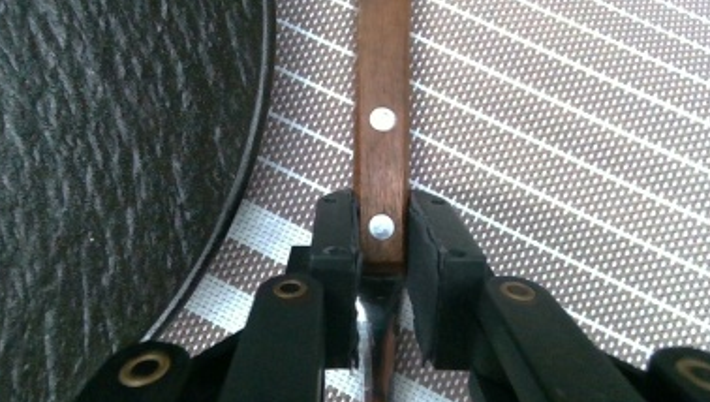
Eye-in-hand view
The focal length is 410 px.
what is distance of the dark round plate located at (83, 156) to the camera
Report lengths in cm. Number only.

10.5

How far does the camera sit from the striped placemat located at (579, 138)? Report lengths in cm. Number only.

11.7

At what distance from the camera does point (36, 149) appear? Report lengths in cm. Number only.

10.7

Check the photo: how much farther is point (645, 318) than point (359, 102)? Report lengths in cm. Number only.

2.3

